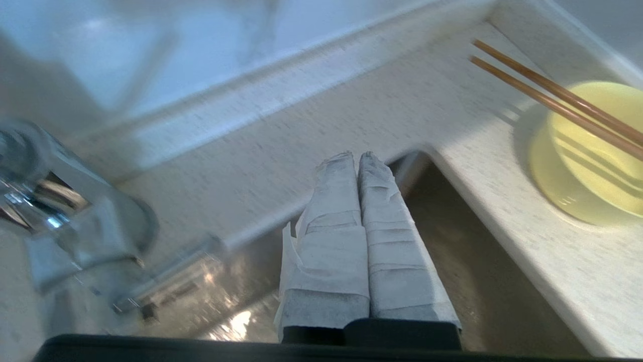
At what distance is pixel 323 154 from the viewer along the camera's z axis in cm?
33.1

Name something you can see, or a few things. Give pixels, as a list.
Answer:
- pale yellow bowl (593, 166)
- counter (351, 111)
- chopsticks (567, 98)

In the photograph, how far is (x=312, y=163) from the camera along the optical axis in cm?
32.6
